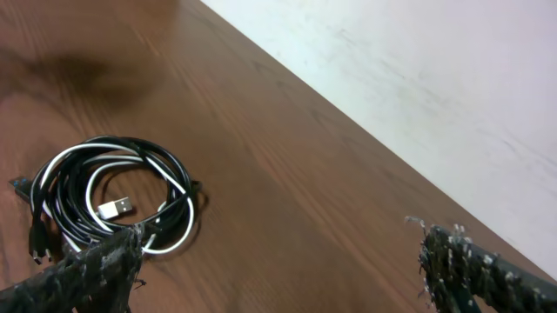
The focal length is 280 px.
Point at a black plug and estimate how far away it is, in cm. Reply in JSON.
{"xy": [39, 243], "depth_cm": 20.8}
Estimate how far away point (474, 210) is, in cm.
55.1
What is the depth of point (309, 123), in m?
0.563
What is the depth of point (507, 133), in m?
0.494
